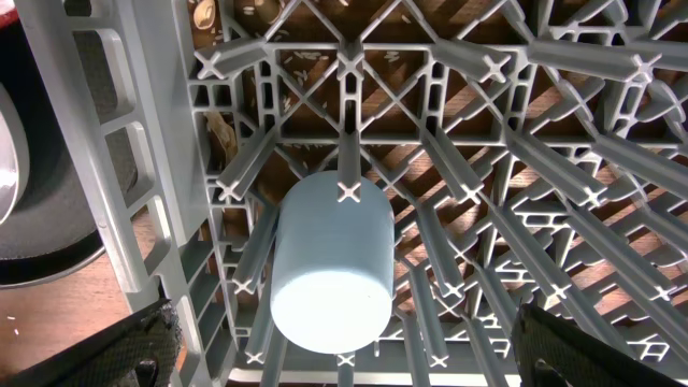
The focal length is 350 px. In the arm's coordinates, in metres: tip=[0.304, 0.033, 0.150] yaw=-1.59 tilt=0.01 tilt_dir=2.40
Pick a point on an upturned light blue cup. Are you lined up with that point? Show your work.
Upturned light blue cup: at (331, 258)
Where the gripper would land: (344, 150)
Offset right in the picture ~ -0.005 m
Offset up in the picture ~ -0.023 m
Picture right, in the arm's axes = (cos(yaw), sin(yaw)) = (cos(-1.59), sin(-1.59)) = (-0.019, -1.000)
Picture up, in the arm's axes = (-sin(yaw), cos(yaw)) = (1.000, -0.019)
Move = offset right * picture right + offset up * picture up = -0.005 * (-0.019, -1.000) + (-0.023) * (1.000, -0.019) = (-0.023, 0.005) m
Goal = tip + move = (0.304, 0.033) + (-0.023, 0.005) = (0.281, 0.038) m
Distance to move = sqrt((-0.023)**2 + 0.005**2) = 0.024 m
Lined up (within 0.02 m)? 0.024 >= 0.02, so no
